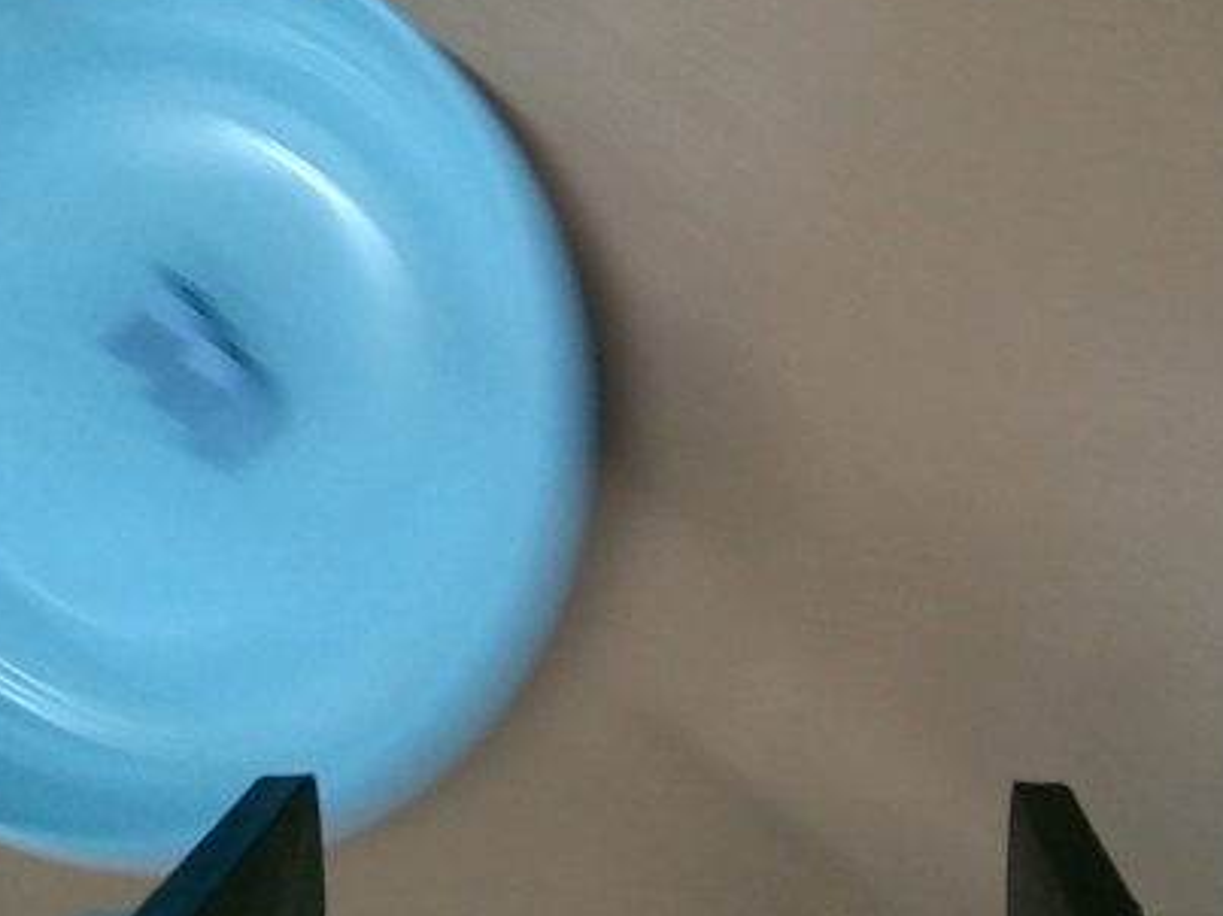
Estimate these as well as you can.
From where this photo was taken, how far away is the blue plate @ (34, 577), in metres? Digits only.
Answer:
0.265
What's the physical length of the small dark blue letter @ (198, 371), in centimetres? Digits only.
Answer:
3.9
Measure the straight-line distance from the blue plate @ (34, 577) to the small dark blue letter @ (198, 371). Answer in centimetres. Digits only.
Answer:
6.4
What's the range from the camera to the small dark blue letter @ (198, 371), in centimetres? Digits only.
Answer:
25.4
